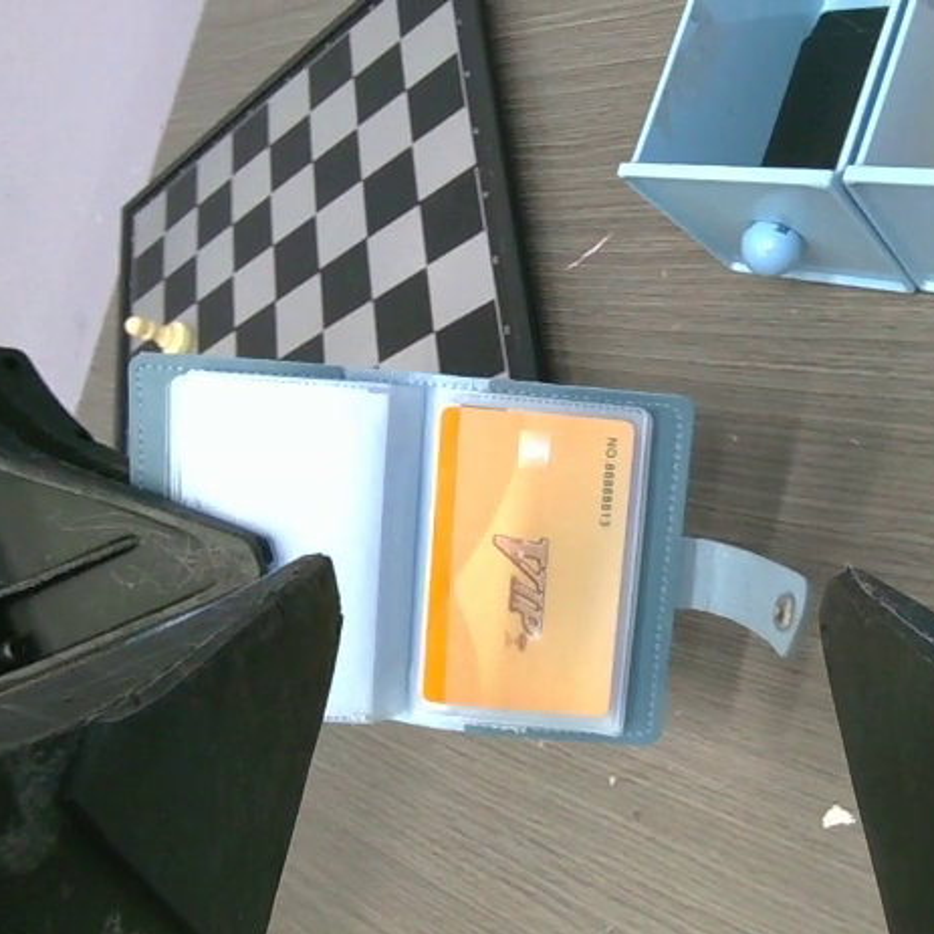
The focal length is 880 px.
**Question:** Looking down from my wrist, is the tan credit card at (535, 469) off to my left? (Y/N)
**Answer:** Y.

**Question:** What lateral correction lines the TCP up with the card holder at (481, 493)?
**Answer:** Left 2.9 cm.

**Question:** How far is the card holder at (481, 493) from me, looking through this camera?
**Answer:** 24.1 cm.

**Question:** If the gripper moves 20 cm in the direction it points, is it still short of the tan credit card at (535, 469), or not? (Y/N)
**Answer:** N.

